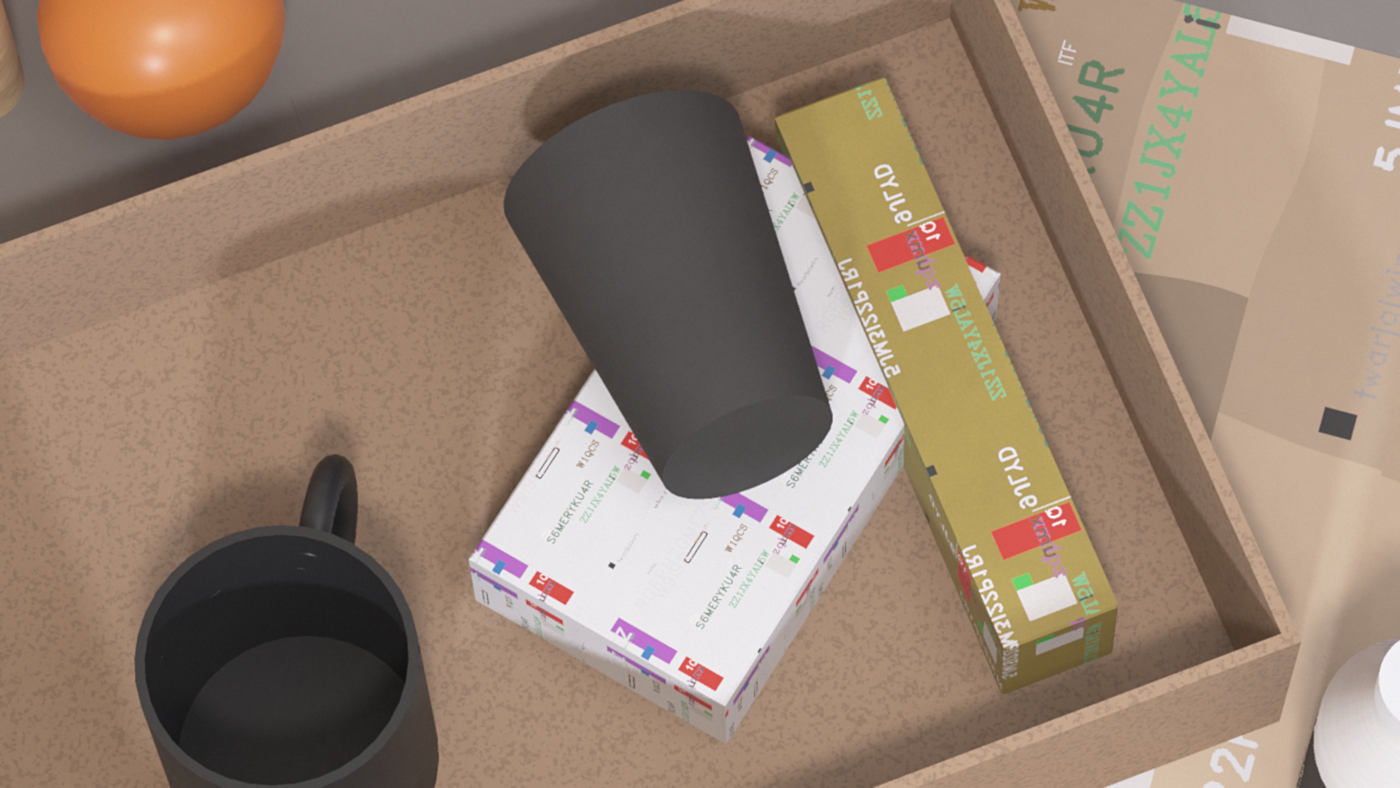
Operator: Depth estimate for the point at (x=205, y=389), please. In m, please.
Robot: Roughly 1.68 m
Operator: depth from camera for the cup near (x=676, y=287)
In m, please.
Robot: Roughly 1.58 m
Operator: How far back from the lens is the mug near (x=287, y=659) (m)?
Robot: Roughly 1.64 m
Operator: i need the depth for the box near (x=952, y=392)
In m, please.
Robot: Roughly 1.62 m
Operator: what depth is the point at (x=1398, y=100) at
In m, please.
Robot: Roughly 1.71 m
